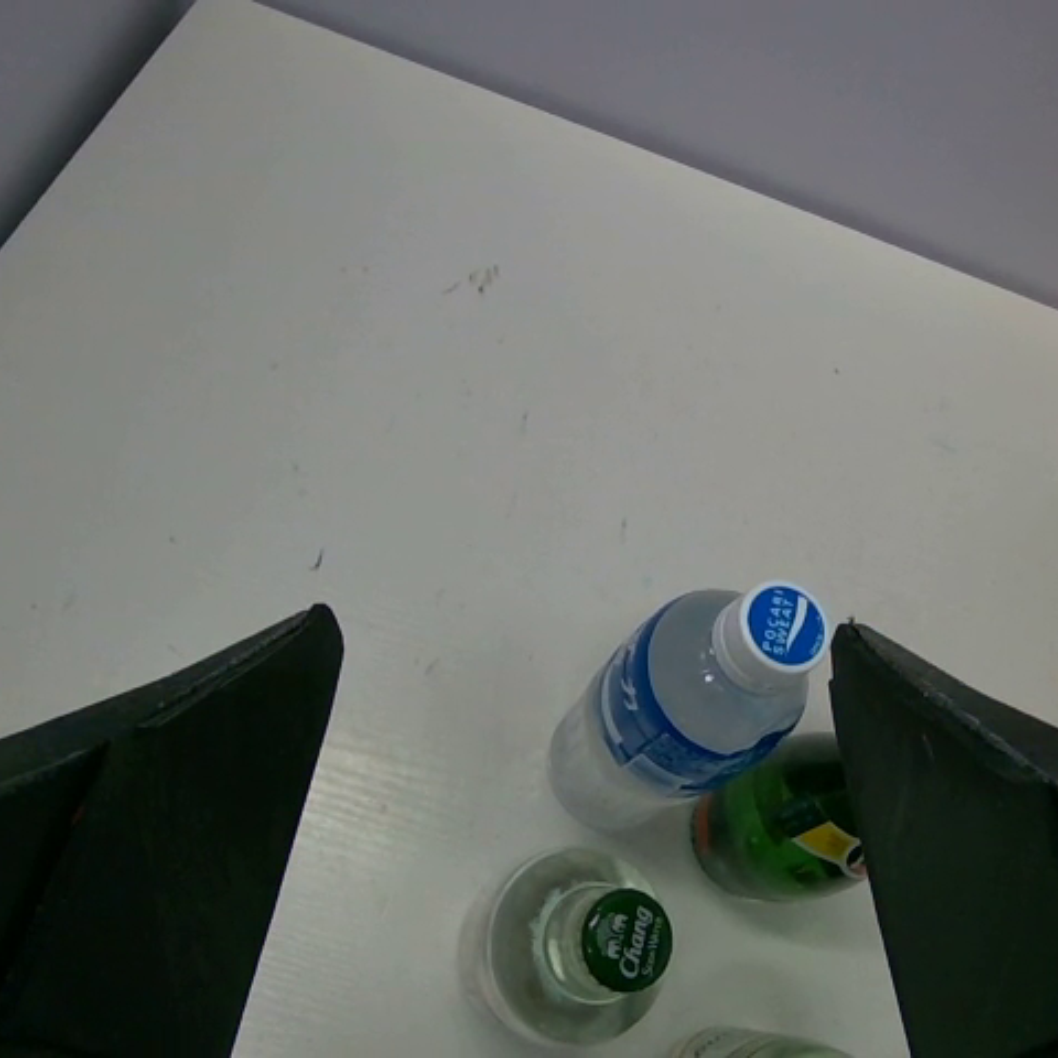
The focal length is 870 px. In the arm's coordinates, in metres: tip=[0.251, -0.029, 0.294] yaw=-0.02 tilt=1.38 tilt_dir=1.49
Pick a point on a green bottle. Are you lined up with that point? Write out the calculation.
Green bottle: at (774, 832)
Spot straight below the gripper: (423, 857)
Gap right in the picture ≈ 0.129 m
Gap up in the picture ≈ 0.004 m
Picture right, in the arm's axes = (cos(yaw), sin(yaw)) = (cos(-0.02), sin(-0.02)) = (1.000, -0.020)
Picture up, in the arm's axes = (-sin(yaw), cos(yaw)) = (0.020, 1.000)
Move = gap right × picture right + gap up × picture up = 0.129 × (1.000, -0.020) + 0.004 × (0.020, 1.000) = (0.129, 0.001) m
New position = tip + move = (0.251, -0.029) + (0.129, 0.001) = (0.380, -0.028) m
Distance to move = √(0.129² + 0.001²) = 0.129 m
Lined up (within 0.02 m)? 0.129 ≥ 0.02, so no
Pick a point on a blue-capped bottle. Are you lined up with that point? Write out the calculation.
Blue-capped bottle: at (699, 693)
Spot straight below the gripper: (423, 857)
Gap right in the picture ≈ 0.067 m
Gap up in the picture ≈ 0.031 m
Picture right, in the arm's axes = (cos(yaw), sin(yaw)) = (cos(-0.02), sin(-0.02)) = (1.000, -0.020)
Picture up, in the arm's axes = (-sin(yaw), cos(yaw)) = (0.020, 1.000)
Move = gap right × picture right + gap up × picture up = 0.067 × (1.000, -0.020) + 0.031 × (0.020, 1.000) = (0.068, 0.030) m
New position = tip + move = (0.251, -0.029) + (0.068, 0.030) = (0.319, 0.001) m
Distance to move = √(0.068² + 0.030²) = 0.074 m
Lined up (within 0.02 m)? 0.074 ≥ 0.02, so no
